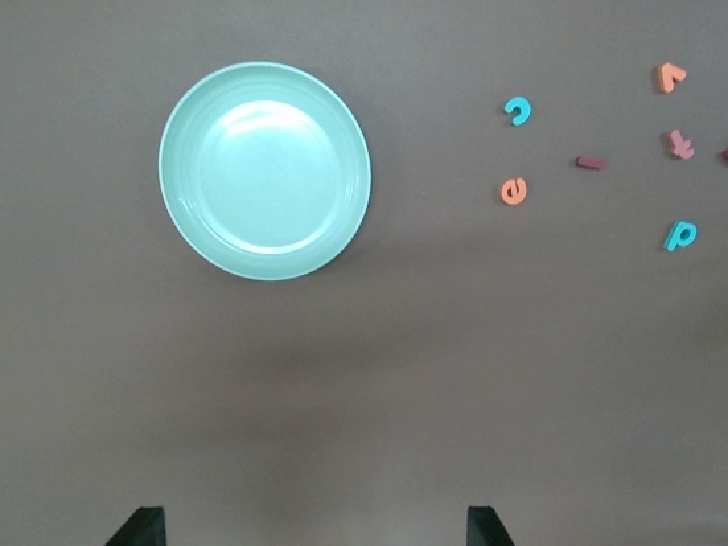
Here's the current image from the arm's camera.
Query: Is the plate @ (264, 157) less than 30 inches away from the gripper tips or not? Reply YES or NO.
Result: YES.
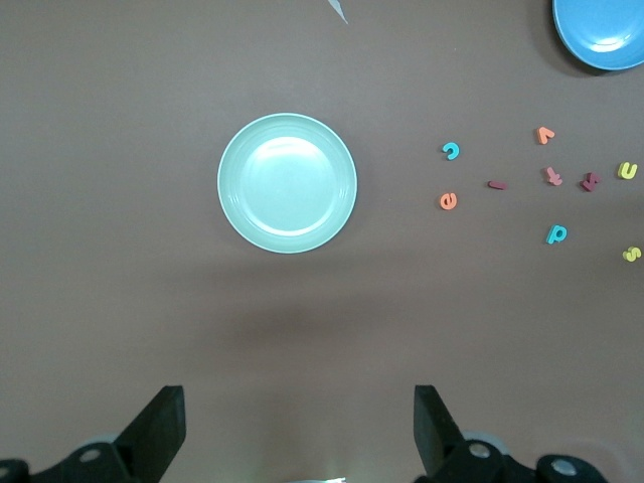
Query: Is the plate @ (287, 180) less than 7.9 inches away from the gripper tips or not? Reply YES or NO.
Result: NO.
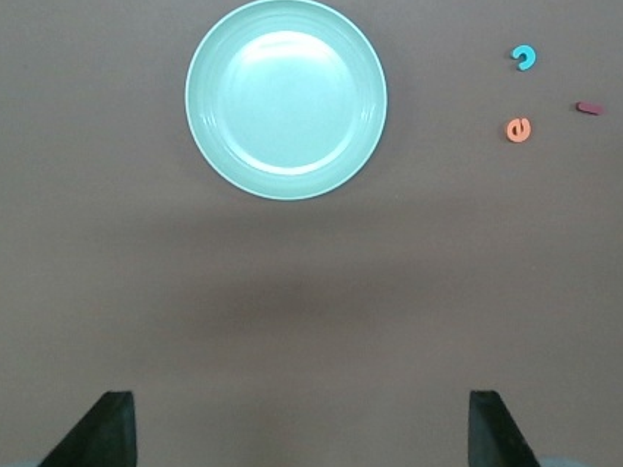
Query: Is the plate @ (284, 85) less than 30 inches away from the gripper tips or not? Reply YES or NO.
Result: YES.
